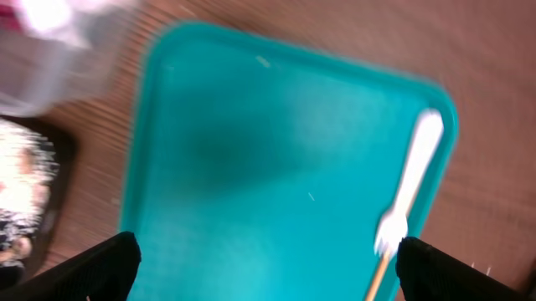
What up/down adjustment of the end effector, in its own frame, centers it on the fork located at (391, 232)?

down 12.9 cm

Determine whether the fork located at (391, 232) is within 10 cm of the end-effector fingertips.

no

